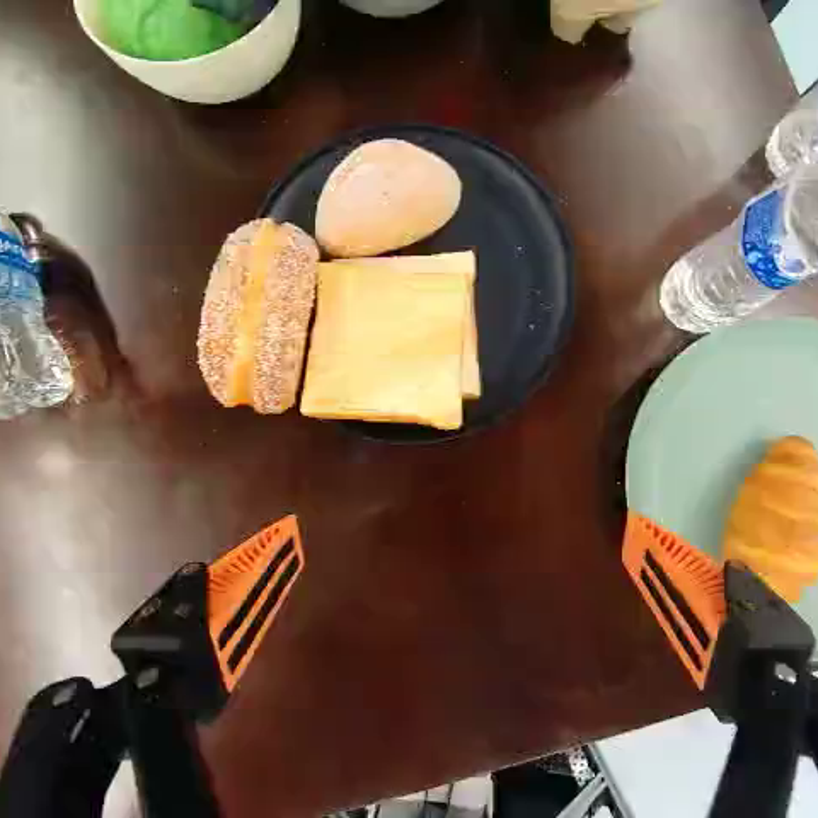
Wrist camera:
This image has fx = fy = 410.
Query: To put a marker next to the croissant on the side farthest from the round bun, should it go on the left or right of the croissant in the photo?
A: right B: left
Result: A: right
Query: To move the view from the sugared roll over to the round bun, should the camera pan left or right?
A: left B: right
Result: B: right
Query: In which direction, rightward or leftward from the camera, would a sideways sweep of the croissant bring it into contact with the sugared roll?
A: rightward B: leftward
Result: B: leftward
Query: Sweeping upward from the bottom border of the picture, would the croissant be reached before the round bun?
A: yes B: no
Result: A: yes
